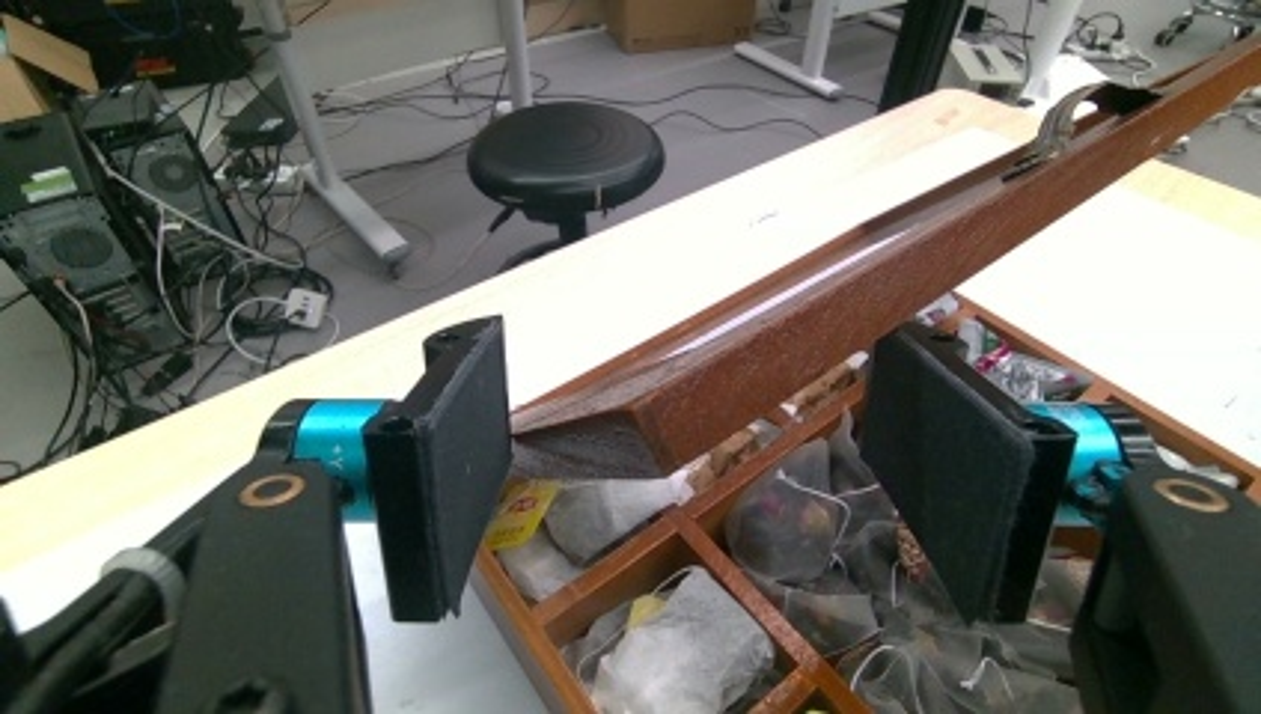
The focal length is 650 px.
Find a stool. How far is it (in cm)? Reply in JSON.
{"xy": [569, 153], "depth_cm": 98.7}
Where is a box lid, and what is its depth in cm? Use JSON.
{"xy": [834, 307], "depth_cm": 8.2}
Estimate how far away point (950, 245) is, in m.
0.09
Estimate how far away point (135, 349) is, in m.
1.24
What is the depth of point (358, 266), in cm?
150.8
